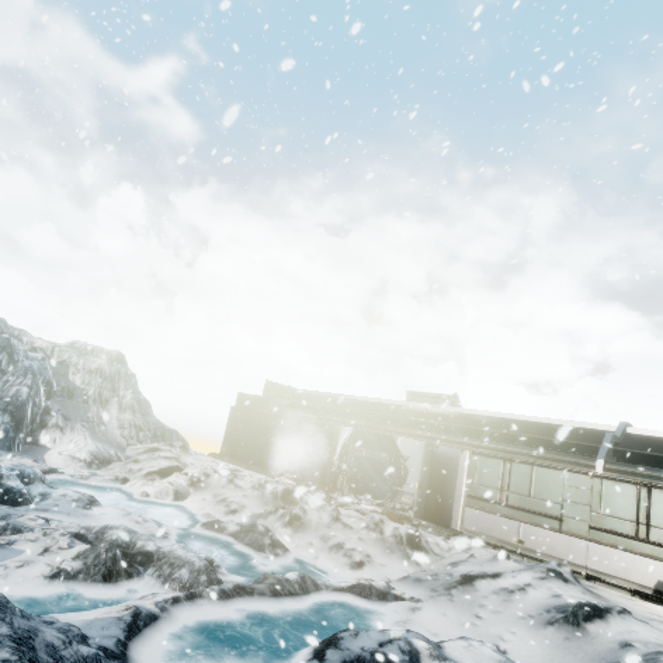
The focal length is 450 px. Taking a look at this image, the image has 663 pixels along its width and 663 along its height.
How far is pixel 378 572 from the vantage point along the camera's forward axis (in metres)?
11.6

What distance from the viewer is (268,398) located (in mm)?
25211

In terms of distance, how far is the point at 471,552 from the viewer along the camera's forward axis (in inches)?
546

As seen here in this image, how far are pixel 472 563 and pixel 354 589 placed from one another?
3.90m

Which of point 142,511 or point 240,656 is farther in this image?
point 142,511

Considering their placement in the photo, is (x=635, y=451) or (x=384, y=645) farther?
(x=635, y=451)

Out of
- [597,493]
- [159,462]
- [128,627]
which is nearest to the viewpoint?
[128,627]

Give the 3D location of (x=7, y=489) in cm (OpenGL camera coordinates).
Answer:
(-828, -407, -1091)

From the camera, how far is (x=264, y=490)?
16159 mm

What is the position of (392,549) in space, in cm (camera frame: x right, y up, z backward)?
(169, -623, -1277)

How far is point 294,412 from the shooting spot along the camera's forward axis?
2271cm

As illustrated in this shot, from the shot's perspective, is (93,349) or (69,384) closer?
(69,384)

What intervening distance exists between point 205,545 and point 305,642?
16.7 feet

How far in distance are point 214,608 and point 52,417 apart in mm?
16309

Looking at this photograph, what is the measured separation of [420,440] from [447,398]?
21.0ft

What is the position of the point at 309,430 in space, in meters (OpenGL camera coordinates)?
(-1.09, -4.72, -20.96)

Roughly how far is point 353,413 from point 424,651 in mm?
19286

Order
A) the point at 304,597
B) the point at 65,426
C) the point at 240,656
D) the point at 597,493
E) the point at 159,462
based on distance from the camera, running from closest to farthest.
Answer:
1. the point at 240,656
2. the point at 304,597
3. the point at 597,493
4. the point at 159,462
5. the point at 65,426

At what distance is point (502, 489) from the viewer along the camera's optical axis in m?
14.8

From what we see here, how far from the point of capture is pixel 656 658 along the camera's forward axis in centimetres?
781

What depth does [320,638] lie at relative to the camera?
8216 mm

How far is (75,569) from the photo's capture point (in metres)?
7.60

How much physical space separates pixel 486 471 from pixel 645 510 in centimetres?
427
